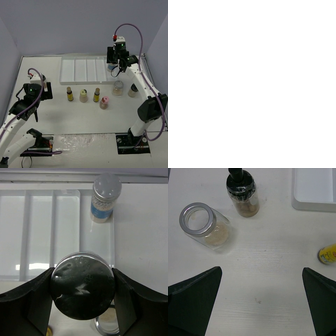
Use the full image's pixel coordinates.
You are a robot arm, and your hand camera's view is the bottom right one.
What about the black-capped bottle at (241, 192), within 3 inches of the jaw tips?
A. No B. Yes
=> A. No
